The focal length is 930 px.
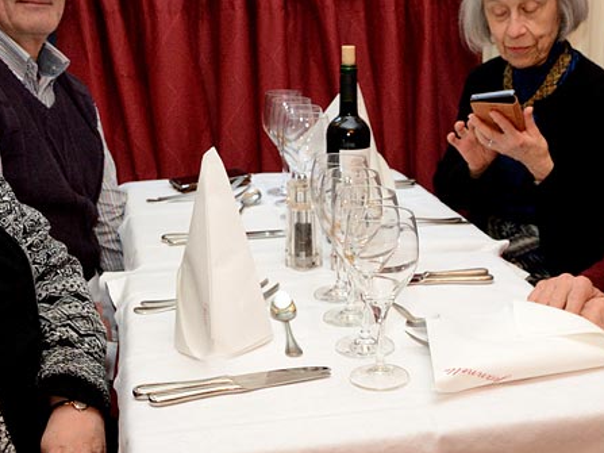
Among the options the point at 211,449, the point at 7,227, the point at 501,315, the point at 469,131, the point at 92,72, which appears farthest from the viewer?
the point at 92,72

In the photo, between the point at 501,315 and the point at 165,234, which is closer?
the point at 501,315

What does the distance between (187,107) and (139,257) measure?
1219mm

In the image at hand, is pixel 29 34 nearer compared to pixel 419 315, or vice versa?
pixel 419 315

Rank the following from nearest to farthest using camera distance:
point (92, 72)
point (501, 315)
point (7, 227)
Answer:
point (501, 315), point (7, 227), point (92, 72)

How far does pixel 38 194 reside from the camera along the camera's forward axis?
2176 millimetres

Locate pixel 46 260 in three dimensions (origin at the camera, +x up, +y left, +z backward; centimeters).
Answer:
(-6, 46, -175)

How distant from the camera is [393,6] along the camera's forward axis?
3012mm

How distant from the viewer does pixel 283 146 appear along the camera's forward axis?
215 centimetres

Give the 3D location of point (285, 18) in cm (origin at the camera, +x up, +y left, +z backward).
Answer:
(66, 5, -300)

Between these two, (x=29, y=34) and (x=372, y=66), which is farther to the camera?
(x=372, y=66)

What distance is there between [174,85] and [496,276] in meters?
1.59

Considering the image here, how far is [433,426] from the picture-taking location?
3.68 feet

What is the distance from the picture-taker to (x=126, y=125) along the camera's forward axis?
2.99 m

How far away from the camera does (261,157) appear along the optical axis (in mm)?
3091

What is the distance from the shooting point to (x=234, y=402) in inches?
47.3

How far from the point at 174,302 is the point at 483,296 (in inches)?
20.2

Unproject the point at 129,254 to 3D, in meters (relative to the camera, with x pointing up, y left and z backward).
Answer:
(-0.06, 0.35, -1.96)

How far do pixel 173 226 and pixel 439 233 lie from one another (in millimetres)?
566

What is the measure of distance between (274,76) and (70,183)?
2.90 ft

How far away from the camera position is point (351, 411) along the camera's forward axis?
1.16 m

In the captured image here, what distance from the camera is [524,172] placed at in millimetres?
2344

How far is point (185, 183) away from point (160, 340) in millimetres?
973
